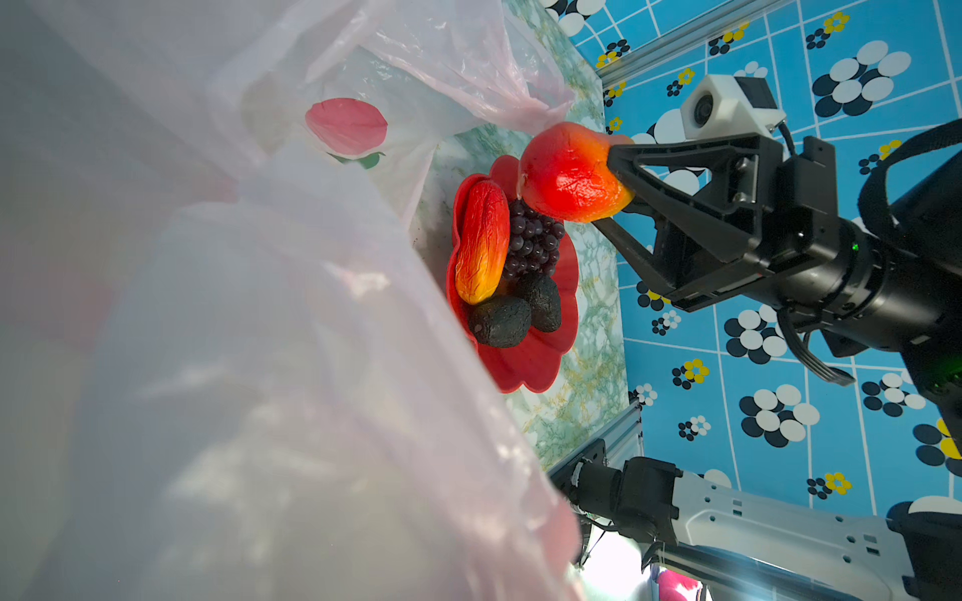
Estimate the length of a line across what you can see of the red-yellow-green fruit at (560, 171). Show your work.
Real span ~ 5.3 cm
Endpoints: (517, 169), (613, 174)
Span in the image = sqrt((613 - 517)**2 + (174 - 169)**2) = 96 px
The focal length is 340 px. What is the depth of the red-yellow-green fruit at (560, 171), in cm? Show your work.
Distance = focal length * real span / span in the image = 340 * 5.3 / 96 = 18.8 cm
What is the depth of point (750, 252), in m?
0.162
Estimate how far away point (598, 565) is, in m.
0.563
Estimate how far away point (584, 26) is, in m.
0.701
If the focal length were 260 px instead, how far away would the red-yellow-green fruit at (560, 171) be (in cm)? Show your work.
Distance = focal length * real span / span in the image = 260 * 5.3 / 96 = 14.4 cm
